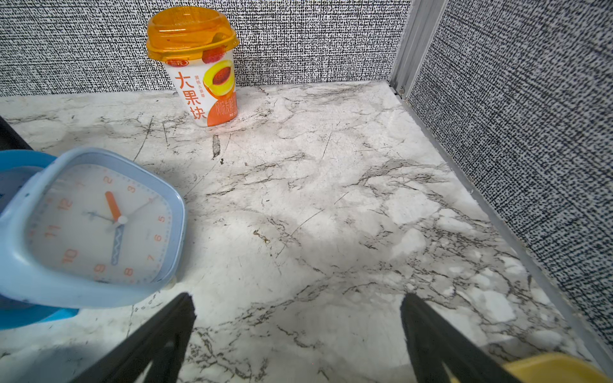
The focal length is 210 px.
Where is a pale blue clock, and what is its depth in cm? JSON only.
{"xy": [95, 225], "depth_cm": 12.8}
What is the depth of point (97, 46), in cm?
31.2
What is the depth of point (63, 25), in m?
0.29
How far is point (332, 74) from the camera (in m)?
0.39
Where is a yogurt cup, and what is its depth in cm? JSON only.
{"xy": [198, 66], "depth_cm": 24.0}
